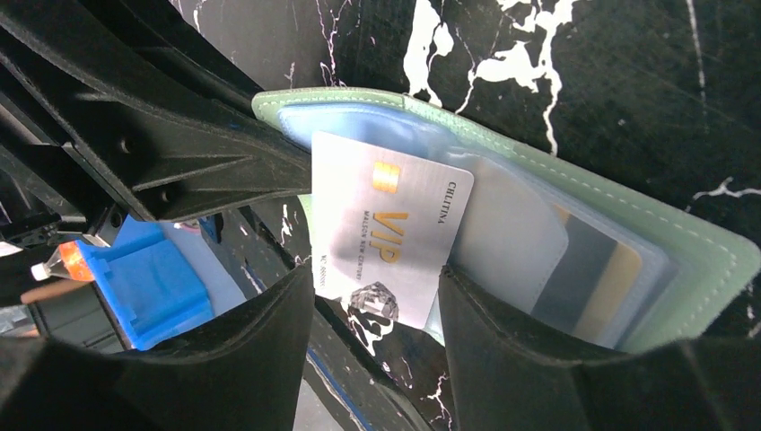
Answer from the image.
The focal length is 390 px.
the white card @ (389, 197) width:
0.05m
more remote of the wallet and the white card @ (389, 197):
the white card
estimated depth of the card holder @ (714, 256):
0.09m
